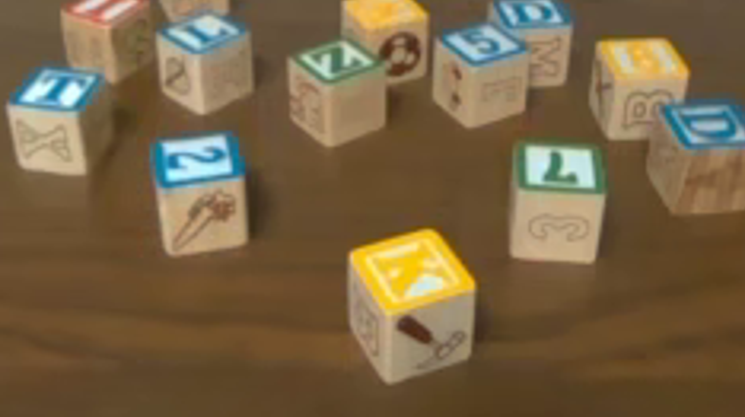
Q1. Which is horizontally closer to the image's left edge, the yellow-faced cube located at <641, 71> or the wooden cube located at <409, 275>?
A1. the wooden cube

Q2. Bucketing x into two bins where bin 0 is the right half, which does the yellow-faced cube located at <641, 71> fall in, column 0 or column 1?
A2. column 0

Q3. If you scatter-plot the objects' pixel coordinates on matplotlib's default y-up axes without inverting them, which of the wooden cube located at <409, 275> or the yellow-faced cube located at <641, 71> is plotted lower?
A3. the yellow-faced cube

